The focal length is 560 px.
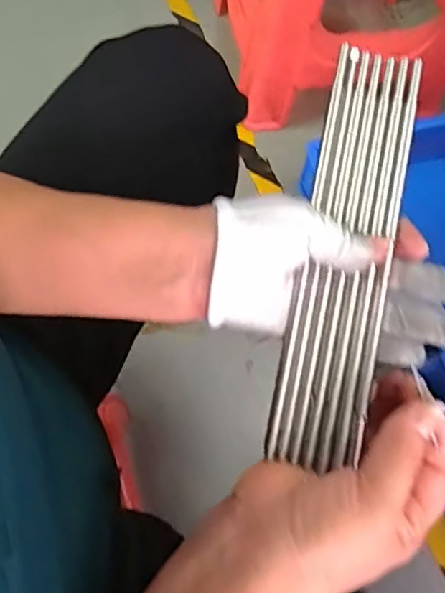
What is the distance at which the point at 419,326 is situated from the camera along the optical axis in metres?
0.340

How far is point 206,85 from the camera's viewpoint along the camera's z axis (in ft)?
1.397

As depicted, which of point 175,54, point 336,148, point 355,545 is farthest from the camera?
point 175,54

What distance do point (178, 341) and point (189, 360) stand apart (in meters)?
0.038

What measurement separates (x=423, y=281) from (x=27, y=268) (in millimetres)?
232

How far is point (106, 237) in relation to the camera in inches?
12.57

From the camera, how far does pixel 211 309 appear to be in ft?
1.039

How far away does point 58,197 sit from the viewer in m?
0.326

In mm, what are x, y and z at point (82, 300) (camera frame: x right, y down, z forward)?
(-84, 1, 334)

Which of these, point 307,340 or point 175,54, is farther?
point 175,54

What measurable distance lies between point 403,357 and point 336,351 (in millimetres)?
38

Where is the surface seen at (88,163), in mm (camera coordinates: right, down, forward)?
(-114, -113, 455)

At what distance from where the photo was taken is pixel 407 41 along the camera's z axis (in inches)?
31.07

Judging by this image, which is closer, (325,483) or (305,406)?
(325,483)

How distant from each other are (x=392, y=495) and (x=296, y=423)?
0.063 metres

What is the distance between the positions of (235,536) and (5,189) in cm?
22.8

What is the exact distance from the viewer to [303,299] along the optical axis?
343 mm

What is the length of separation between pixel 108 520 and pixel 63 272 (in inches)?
6.62

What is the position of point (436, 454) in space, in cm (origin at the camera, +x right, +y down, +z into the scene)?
(11.1, 7.8, 32.7)

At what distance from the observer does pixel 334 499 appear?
30.4cm

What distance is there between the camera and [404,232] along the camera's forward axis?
338mm

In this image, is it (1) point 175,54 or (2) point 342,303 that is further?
(1) point 175,54

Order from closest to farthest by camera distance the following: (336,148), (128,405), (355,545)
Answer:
(355,545)
(336,148)
(128,405)
